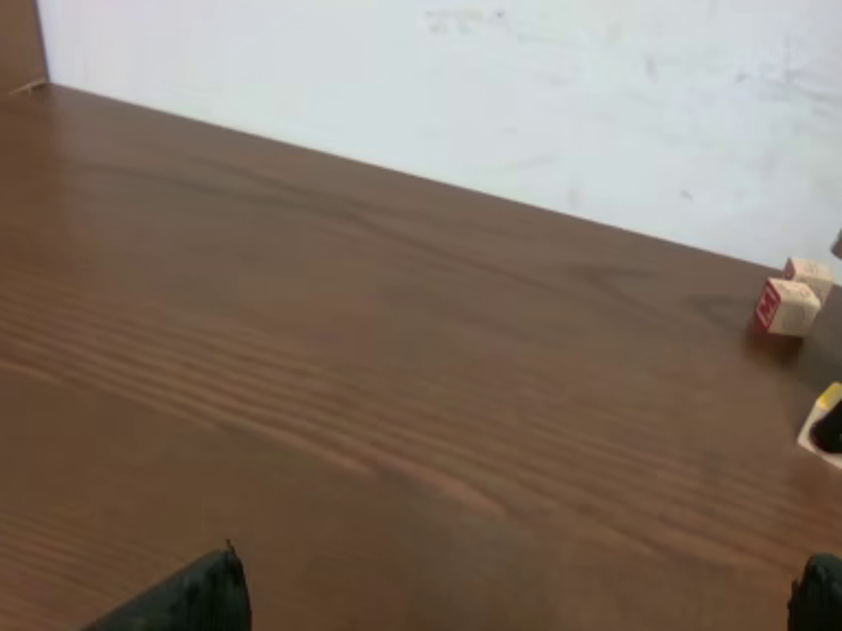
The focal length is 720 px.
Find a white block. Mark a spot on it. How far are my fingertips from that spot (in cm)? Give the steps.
Where the fingertips would meet: at (516, 590), depth ≈ 9.5 cm
White block: at (788, 305), depth ≈ 49.6 cm
Forward = object depth - fingertip depth = 49.6 - 9.5 = 40.1 cm
Right of the fingertips ≈ 18.5 cm
Down from the fingertips ≈ -5.7 cm
Total distance = √(forward² + right² + down²) = √(40.1² + 18.5² + (-5.7)²) = 44.5 cm
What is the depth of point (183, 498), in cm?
29.7
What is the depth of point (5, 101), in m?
0.61
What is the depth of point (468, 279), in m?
0.50
